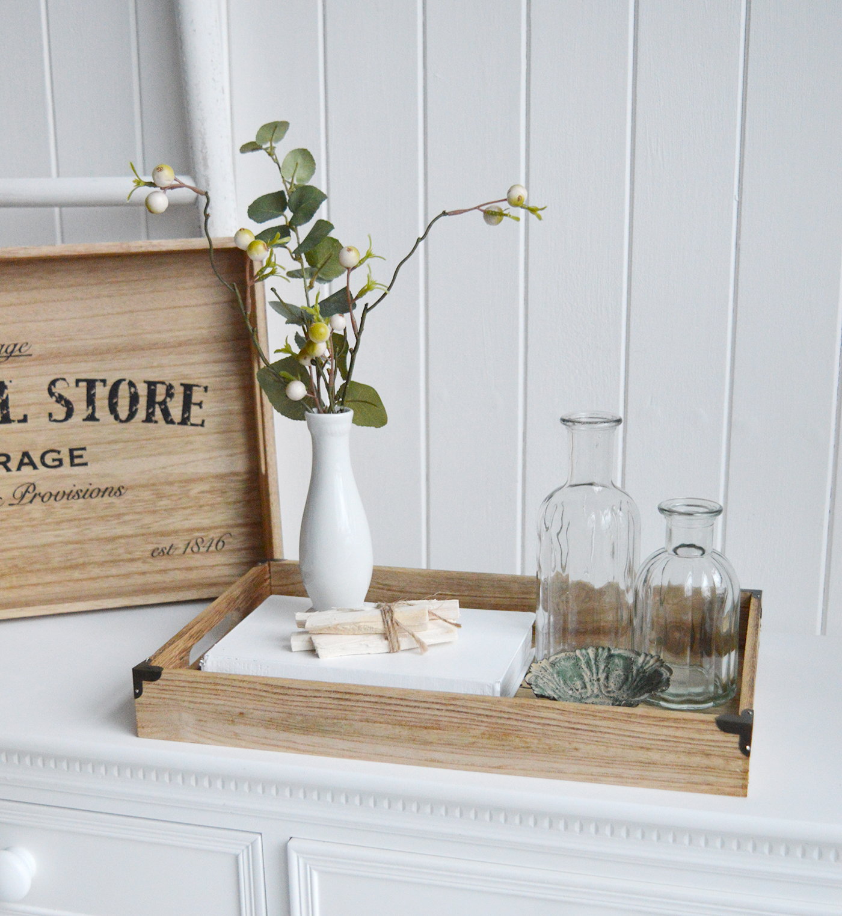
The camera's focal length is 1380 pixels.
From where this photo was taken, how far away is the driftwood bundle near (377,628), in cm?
91.0cm

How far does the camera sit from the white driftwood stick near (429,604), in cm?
93.9cm

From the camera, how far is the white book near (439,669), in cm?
88.1cm

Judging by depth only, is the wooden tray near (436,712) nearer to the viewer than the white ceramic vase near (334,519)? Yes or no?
Yes

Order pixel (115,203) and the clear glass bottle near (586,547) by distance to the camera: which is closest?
The clear glass bottle near (586,547)

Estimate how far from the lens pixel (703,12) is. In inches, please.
40.2in

